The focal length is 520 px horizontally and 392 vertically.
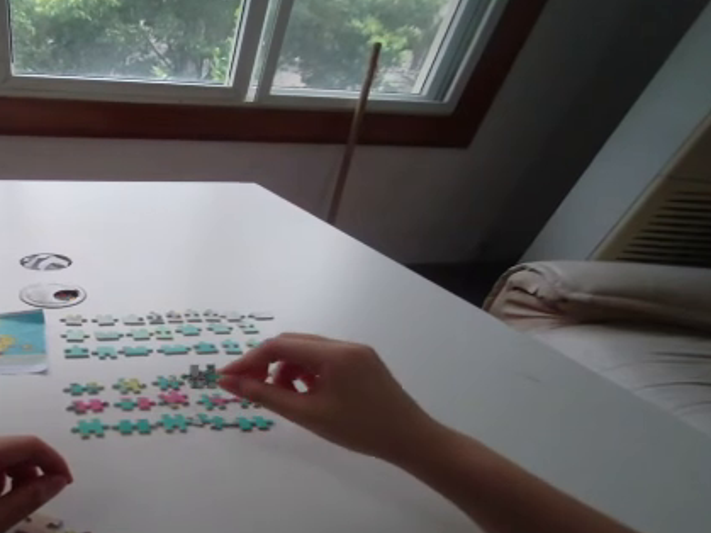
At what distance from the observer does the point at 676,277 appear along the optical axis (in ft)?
5.92

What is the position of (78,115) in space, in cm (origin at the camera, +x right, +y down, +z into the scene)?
(-73.9, -57.9, 138.4)

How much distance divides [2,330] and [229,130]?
1449mm

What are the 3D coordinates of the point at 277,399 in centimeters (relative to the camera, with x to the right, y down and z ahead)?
(-3.7, 9.4, 28.0)

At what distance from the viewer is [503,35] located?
6.870ft

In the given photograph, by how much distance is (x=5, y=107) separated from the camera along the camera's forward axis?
1.26m

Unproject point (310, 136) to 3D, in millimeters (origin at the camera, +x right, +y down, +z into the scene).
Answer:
(-156, -552, 1866)

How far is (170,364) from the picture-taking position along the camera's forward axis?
397 mm

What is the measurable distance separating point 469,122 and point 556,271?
2.990ft

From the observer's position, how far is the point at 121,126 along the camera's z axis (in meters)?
1.49

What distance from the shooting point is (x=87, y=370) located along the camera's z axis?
358 mm

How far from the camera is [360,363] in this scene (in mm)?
291

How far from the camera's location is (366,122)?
1.94 meters

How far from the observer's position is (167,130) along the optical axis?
5.189 feet
